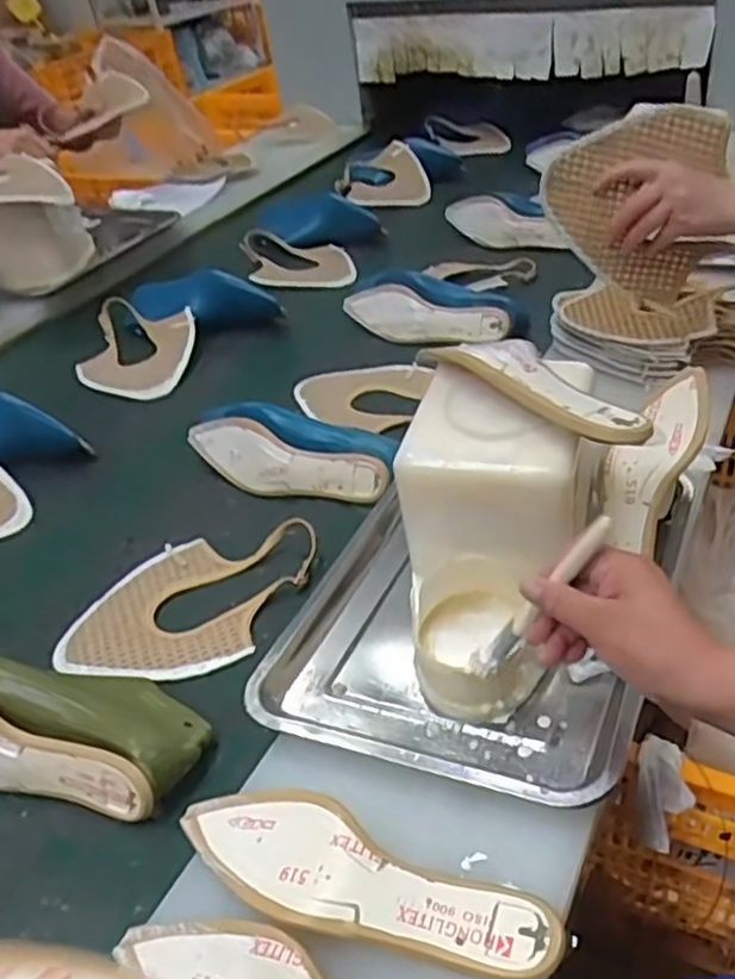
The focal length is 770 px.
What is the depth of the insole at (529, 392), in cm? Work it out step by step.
Edges: (459, 344), (648, 440)
True size across the line of sight: about 15.3 cm
Size in pixels = sqrt((648 - 459)^2 + (440 - 344)^2) = 212 px
Distance from the camera = focal length * true size / size in pixels = 770 * 15.3 / 212 = 55.6 cm
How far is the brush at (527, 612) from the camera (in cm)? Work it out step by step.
Edges: (611, 522), (473, 673)
True size across the line of sight: about 13.4 cm
Size in pixels = sqrt((611 - 473)^2 + (673 - 522)^2) = 205 px
Distance from the camera = focal length * true size / size in pixels = 770 * 13.4 / 205 = 50.3 cm
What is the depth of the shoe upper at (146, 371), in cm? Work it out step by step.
Edges: (76, 365), (189, 364)
True size across the line of sight: about 17.2 cm
Size in pixels = sqrt((189 - 76)^2 + (365 - 364)^2) = 113 px
Distance from the camera = focal length * true size / size in pixels = 770 * 17.2 / 113 = 117.2 cm
